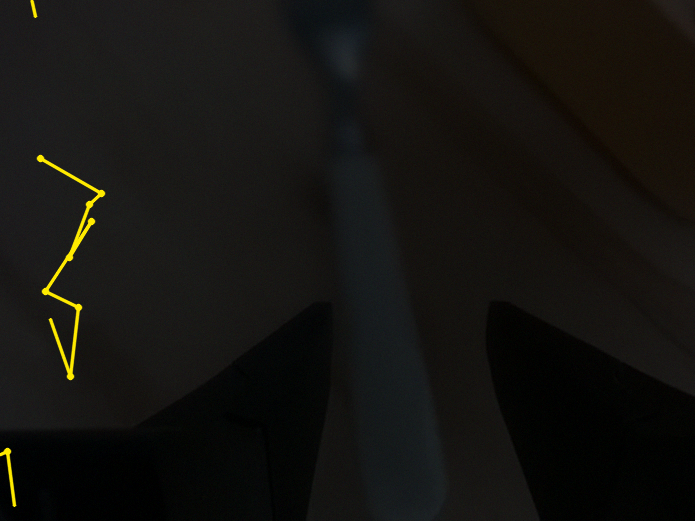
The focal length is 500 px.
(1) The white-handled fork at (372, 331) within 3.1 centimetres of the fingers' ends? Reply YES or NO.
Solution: YES
